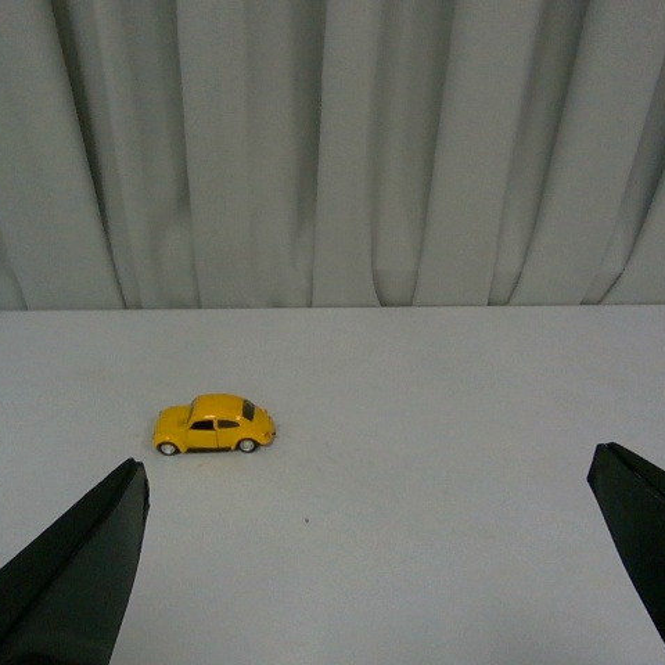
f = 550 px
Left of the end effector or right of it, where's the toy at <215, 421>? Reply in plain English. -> My answer: left.
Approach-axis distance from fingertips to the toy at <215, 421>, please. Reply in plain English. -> 0.264m more.
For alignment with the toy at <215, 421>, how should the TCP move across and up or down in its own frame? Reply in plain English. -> Move the gripper 0.076m left and 0.201m down.
